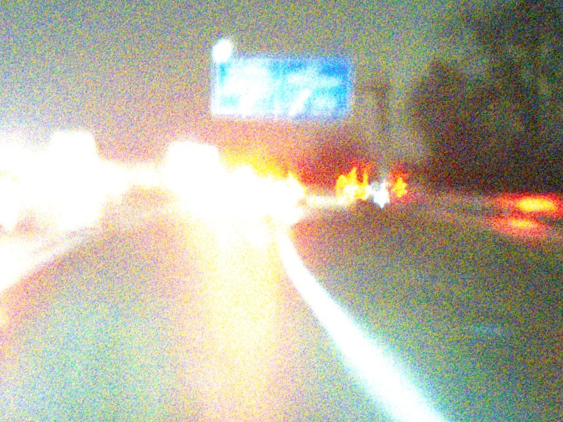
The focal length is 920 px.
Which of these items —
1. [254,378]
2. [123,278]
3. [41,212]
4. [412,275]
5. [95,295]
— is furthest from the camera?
[41,212]

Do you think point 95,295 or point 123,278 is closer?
point 95,295

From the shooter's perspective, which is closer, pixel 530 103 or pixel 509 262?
pixel 509 262

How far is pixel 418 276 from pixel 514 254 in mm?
4098

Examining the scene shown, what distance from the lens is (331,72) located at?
55.2 m

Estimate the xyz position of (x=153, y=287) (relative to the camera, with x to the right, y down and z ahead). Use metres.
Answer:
(-1.76, 1.00, 12.60)

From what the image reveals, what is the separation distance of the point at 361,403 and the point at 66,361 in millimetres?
2565

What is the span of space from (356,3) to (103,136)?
16.7 meters

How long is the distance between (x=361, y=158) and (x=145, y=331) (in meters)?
46.6

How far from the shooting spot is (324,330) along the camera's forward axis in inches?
383

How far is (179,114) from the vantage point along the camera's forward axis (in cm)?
5483

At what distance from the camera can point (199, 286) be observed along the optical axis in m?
12.9

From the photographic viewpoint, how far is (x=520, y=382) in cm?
740

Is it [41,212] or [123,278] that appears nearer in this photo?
[123,278]

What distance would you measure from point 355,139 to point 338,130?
1.16 metres

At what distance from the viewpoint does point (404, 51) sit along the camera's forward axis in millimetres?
54936

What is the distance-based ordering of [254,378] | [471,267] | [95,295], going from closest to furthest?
1. [254,378]
2. [95,295]
3. [471,267]

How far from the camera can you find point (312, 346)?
28.3ft

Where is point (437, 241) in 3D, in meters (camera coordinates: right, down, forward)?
(4.02, 0.75, 24.37)

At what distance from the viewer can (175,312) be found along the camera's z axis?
1047 cm

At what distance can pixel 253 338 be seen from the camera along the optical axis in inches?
349

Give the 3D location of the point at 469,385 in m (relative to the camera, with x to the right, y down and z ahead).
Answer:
(1.43, 1.27, 7.27)

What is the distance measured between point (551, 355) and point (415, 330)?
5.12 ft
